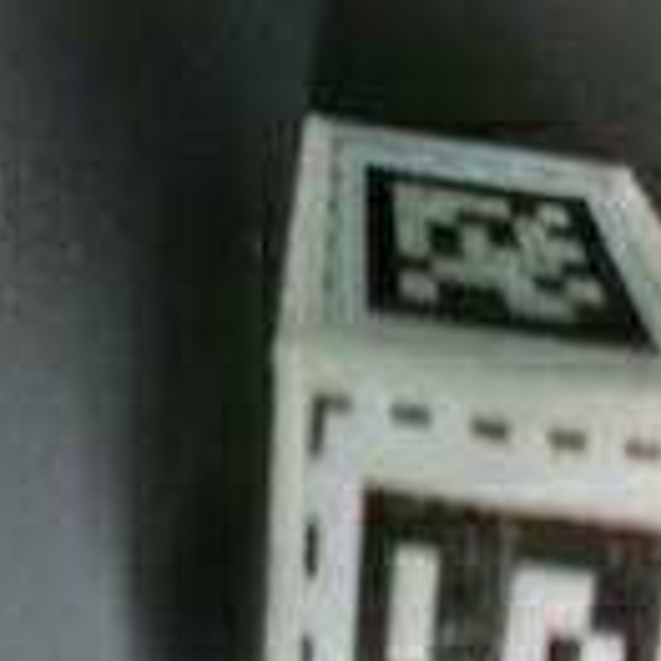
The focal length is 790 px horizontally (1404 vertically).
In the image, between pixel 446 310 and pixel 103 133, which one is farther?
pixel 103 133

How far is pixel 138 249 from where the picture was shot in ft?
0.25

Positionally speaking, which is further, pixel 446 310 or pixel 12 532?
pixel 12 532

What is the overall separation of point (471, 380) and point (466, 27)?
0.03 metres

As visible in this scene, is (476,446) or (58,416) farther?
(58,416)

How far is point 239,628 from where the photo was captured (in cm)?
8.6

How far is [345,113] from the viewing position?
0.242 feet

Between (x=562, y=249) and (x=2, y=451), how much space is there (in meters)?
0.06

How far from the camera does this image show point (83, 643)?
8.7cm

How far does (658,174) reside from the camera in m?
0.07

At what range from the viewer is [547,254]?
60 mm

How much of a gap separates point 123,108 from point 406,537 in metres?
0.04

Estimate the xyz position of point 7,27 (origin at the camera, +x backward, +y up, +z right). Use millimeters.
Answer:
(-74, 15, -28)

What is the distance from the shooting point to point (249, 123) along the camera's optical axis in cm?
7.4

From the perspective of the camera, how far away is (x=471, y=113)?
2.88 inches

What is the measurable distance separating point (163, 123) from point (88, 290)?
0.040ft

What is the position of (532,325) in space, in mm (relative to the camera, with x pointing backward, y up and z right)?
(-52, 0, 14)

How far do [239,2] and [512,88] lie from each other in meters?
0.03

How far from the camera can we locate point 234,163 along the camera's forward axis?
75 millimetres

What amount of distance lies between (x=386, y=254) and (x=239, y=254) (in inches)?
0.92

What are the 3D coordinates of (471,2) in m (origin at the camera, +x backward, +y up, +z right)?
(-0.071, 0.017, 0.013)
